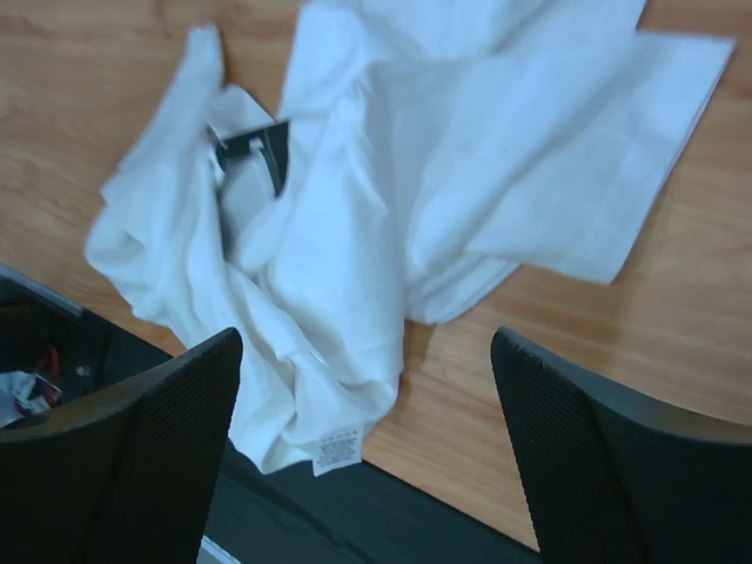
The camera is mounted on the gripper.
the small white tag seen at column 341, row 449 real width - 28 millimetres.
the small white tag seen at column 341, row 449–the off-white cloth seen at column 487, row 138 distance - 182 millimetres.
